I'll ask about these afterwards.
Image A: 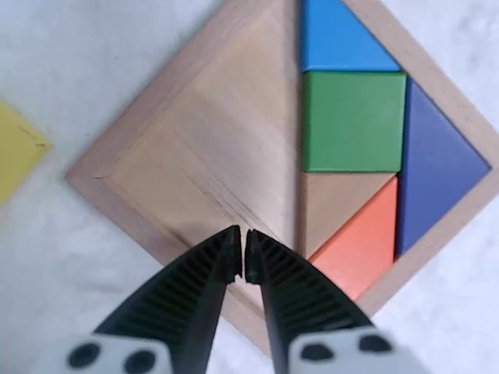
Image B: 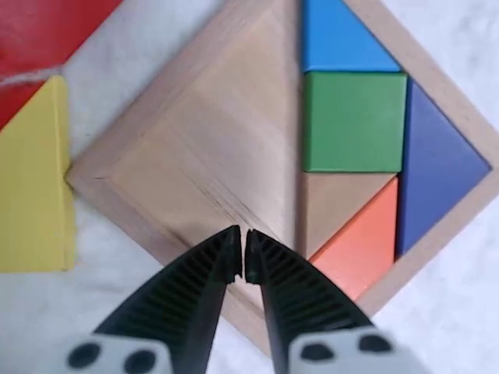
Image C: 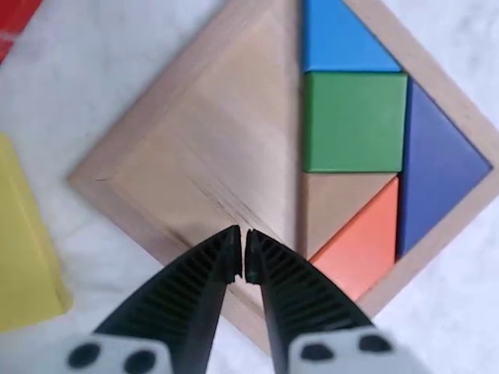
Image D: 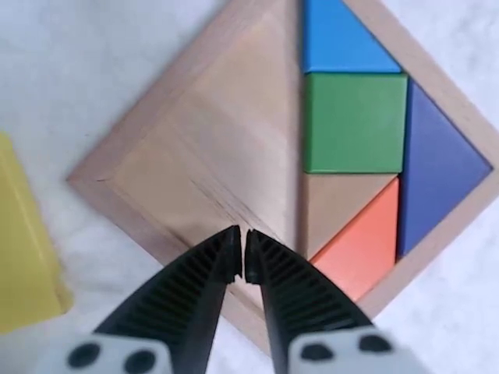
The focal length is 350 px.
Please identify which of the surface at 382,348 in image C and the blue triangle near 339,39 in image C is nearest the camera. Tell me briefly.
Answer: Should be the surface at 382,348 in image C.
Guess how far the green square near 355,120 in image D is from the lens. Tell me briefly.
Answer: I'd estimate 4.9 inches.
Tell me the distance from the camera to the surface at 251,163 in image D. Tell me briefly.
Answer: 5.2 inches.
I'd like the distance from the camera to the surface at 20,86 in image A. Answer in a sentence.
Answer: The surface at 20,86 in image A sits about 4.9 inches away.
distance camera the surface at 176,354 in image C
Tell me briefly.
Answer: Depth: 3.0 inches.
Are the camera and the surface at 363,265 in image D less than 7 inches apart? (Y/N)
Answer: Y.
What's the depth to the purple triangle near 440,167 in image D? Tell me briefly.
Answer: Roughly 5.1 inches.
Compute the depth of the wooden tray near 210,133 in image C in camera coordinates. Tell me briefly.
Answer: 5.1 inches, roughly.
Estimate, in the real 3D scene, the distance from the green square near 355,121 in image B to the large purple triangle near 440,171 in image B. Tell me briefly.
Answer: I get 1.5 inches.
